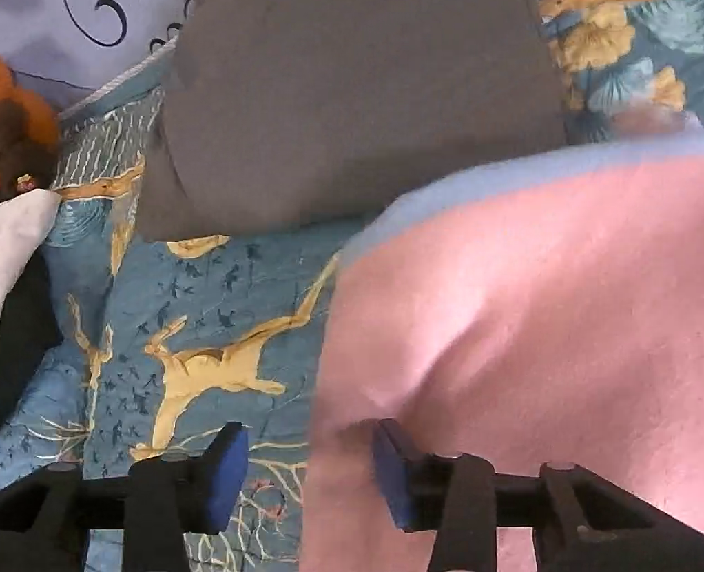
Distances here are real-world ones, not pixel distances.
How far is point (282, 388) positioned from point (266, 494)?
0.06 m

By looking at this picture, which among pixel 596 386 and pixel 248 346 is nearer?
pixel 596 386

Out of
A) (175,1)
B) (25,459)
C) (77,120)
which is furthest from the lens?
(77,120)

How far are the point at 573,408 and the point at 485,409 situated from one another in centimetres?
2.4

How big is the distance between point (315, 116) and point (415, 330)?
0.379 ft

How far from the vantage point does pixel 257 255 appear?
0.30 metres

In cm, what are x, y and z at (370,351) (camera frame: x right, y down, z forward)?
(0.5, 1.7, 13.7)

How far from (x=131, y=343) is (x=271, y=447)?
14.7cm

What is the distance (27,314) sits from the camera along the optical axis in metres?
0.39

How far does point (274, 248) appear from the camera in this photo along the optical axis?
0.29 meters

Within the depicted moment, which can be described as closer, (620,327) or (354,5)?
(620,327)

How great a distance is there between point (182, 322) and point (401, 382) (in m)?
0.21

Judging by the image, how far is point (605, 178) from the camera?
138 mm

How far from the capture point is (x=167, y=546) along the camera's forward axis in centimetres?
6.1

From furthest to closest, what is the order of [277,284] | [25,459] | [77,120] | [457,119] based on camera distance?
1. [77,120]
2. [25,459]
3. [277,284]
4. [457,119]

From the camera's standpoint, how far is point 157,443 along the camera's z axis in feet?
0.91

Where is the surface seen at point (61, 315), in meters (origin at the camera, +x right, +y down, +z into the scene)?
(-0.269, 0.025, 0.419)

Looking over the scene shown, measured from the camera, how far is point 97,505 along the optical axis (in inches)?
3.08

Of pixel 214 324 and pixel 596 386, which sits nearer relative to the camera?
pixel 596 386

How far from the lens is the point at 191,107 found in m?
0.24

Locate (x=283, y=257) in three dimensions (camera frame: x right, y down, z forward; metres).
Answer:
(-0.039, -0.016, 0.288)

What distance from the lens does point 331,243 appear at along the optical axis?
0.908ft

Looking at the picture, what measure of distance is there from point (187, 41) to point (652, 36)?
0.908 ft
